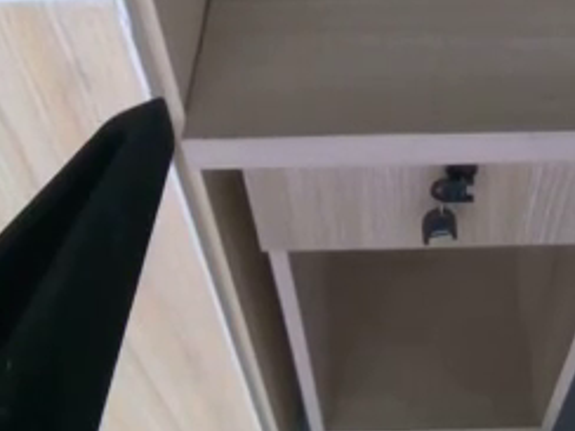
**Need depth of the point at (x=48, y=385) from the camera. I need it in cm.**
approximately 9.3 cm

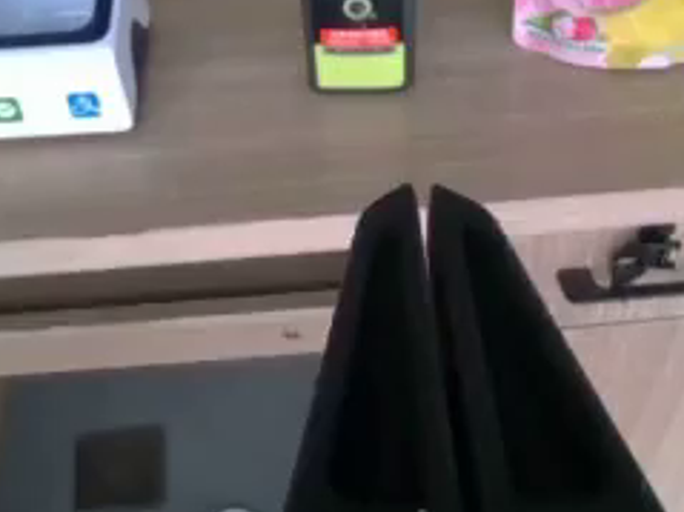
**Need depth of the white barcode scanner at (x=47, y=32) from the camera. I need it in cm.**
approximately 51.8 cm

